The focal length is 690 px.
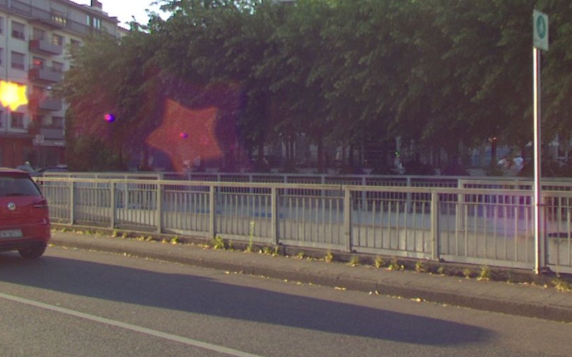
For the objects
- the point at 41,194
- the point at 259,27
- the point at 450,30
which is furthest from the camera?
the point at 259,27

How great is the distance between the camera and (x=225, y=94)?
84.4 feet

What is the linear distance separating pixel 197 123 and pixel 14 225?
57.3 feet

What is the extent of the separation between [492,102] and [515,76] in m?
1.10

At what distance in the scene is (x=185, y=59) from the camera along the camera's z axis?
2679 centimetres

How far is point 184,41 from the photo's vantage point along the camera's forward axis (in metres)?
27.0

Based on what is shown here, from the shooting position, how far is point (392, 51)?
21739mm

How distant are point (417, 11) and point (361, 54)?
2.22m

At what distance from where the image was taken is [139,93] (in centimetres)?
2715

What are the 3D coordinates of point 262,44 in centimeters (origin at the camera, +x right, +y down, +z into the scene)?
(-89, -493, 2583)

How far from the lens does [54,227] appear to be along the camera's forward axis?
9697mm

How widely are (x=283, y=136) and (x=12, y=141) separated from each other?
4530 centimetres

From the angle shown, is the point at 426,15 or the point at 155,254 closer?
the point at 155,254

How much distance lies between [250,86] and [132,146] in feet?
19.8

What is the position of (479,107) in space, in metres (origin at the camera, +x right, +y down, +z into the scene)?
(5.71, -2.05, 20.51)

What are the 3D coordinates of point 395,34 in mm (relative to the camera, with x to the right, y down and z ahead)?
(3344, -4328, 21120)

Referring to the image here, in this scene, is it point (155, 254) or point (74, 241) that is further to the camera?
point (155, 254)

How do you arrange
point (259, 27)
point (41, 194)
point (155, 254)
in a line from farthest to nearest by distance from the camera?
point (259, 27) → point (155, 254) → point (41, 194)

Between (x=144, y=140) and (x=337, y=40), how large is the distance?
9119mm

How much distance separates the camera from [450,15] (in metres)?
20.3

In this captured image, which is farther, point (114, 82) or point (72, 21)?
point (72, 21)

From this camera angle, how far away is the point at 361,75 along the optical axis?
2164cm

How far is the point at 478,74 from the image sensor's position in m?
19.9
